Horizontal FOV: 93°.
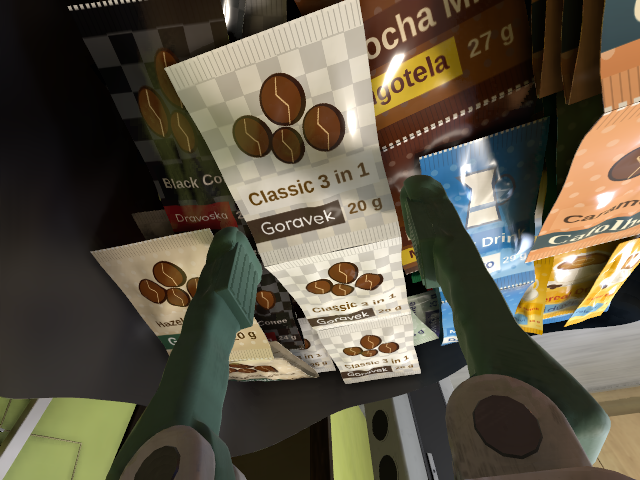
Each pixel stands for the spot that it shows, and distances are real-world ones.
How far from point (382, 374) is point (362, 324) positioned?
8.9cm

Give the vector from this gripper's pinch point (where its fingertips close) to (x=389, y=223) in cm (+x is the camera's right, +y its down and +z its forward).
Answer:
(3.2, -0.5, 1.6)

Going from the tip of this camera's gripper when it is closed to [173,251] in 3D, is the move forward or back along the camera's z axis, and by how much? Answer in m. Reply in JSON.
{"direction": "forward", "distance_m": 0.032}

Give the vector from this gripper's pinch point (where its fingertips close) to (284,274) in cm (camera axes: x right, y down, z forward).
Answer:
(-2.3, 2.4, 4.3)

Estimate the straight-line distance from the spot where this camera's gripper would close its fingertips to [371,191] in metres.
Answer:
0.03

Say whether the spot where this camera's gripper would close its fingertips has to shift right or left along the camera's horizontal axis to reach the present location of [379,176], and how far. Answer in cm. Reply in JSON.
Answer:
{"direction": "right", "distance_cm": 2.5}

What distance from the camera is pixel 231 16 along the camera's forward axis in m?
0.12

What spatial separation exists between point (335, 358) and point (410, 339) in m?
0.07

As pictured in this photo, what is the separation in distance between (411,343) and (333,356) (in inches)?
2.67

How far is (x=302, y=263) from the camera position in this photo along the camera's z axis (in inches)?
6.67

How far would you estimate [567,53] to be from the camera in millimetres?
91

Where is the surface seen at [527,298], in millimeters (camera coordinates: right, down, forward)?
(149, 42, 218)

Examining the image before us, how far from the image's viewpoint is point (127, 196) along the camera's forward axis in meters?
0.21

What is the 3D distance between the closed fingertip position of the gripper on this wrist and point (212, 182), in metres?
0.06

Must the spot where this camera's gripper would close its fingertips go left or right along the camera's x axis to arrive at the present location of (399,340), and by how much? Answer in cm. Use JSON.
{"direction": "right", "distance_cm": 6.3}

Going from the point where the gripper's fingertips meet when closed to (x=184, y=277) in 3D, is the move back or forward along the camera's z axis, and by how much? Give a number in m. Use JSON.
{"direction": "forward", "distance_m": 0.040}

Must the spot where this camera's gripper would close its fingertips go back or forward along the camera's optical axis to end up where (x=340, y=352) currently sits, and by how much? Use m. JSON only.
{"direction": "forward", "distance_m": 0.126}

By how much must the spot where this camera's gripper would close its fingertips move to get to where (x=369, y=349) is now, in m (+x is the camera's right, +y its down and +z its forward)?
(0.039, 0.095, 0.118)

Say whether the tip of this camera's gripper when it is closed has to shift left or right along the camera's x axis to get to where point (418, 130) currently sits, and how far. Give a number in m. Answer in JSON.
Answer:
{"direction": "right", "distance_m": 0.040}

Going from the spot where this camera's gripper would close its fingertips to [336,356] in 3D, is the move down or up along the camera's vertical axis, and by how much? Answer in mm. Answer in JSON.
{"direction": "down", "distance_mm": 106}
